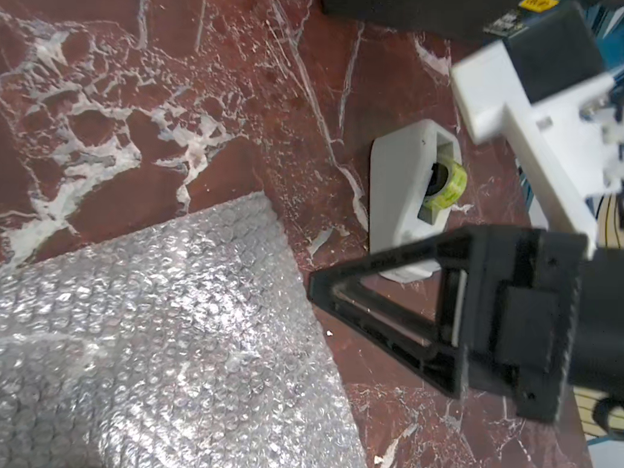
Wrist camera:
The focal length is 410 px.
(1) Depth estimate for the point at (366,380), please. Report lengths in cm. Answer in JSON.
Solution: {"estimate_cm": 33.5}
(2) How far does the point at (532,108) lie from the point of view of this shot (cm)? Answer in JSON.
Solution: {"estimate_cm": 19.7}
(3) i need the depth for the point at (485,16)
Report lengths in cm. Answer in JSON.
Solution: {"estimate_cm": 48.1}
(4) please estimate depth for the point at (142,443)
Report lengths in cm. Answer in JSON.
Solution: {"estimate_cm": 20.1}
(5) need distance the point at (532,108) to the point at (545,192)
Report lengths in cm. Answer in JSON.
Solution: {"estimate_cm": 3.2}
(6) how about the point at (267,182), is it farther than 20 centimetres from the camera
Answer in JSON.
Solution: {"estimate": true}
